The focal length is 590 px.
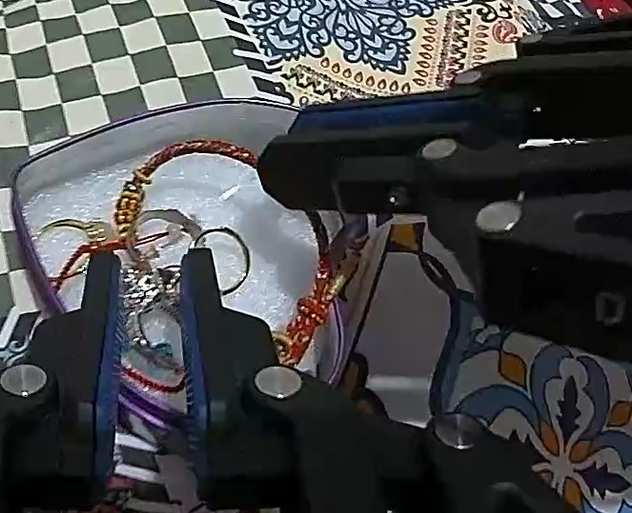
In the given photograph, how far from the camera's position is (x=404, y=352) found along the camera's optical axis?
167mm

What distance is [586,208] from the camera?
3.32 inches

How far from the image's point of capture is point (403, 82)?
23.5cm

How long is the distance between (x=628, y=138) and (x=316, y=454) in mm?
72

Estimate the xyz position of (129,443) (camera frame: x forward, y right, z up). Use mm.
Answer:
(151, -48, -54)

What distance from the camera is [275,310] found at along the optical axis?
0.147 meters

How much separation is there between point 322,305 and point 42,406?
8.0 centimetres

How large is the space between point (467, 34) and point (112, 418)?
0.226 m

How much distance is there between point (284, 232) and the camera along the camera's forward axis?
158 mm

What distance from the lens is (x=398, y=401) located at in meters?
0.158

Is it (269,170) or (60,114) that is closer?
(269,170)

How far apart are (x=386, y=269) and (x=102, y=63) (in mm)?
128

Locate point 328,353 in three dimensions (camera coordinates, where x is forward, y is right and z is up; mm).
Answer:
(147, 4, -24)

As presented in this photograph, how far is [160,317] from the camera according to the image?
0.475ft

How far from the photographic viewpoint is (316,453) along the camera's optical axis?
7.5 cm

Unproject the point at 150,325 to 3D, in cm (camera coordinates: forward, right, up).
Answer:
(14.2, -4.0, -1.8)

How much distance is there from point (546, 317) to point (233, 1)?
0.201 meters

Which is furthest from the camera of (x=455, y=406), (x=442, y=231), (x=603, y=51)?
(x=455, y=406)

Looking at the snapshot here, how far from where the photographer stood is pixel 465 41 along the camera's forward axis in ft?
0.798

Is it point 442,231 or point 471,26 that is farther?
point 471,26

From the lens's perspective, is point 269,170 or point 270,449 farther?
point 269,170

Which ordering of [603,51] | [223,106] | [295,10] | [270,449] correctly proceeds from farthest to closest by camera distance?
[295,10]
[223,106]
[603,51]
[270,449]
